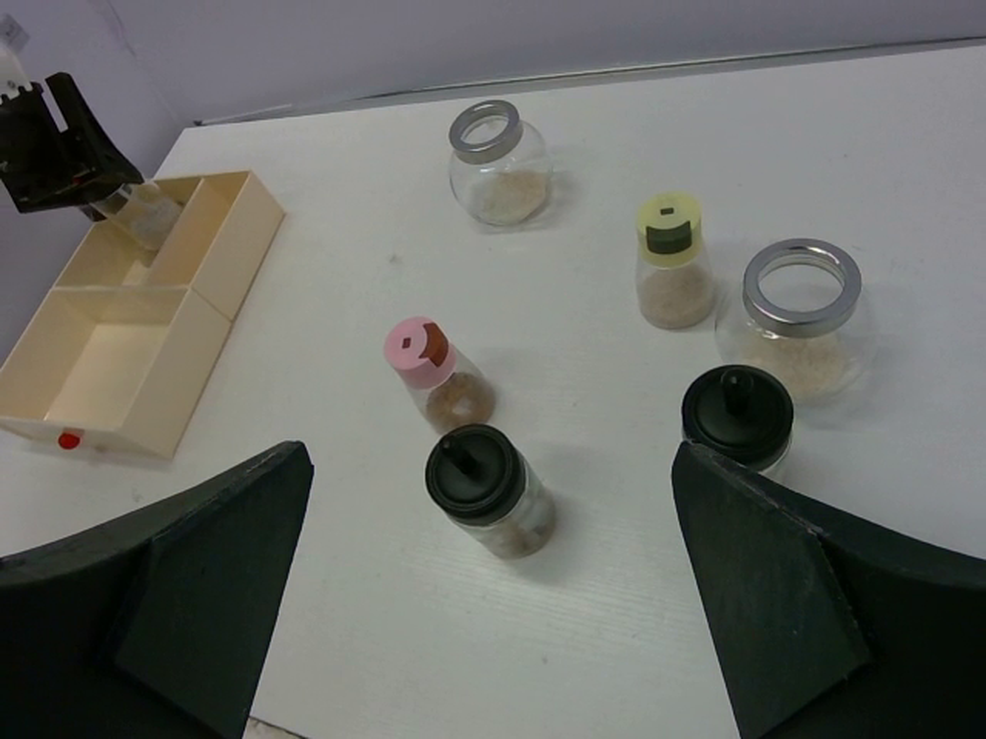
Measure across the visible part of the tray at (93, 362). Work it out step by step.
Real size ≈ 33.6 cm
Edges: (71, 445), (196, 177)
Size in pixels = √((196 − 71)² + (445 − 177)²) = 296 px
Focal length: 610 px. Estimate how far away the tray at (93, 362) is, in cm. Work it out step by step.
Distance from the camera = focal length × real size ÷ size in pixels = 610 × 33.6 ÷ 296 = 69.2 cm
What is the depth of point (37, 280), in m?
0.799
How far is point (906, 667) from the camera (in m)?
0.063
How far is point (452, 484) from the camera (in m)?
0.382
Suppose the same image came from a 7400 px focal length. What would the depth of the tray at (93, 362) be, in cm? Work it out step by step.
Distance from the camera = focal length × real size ÷ size in pixels = 7400 × 33.6 ÷ 296 = 840.0 cm
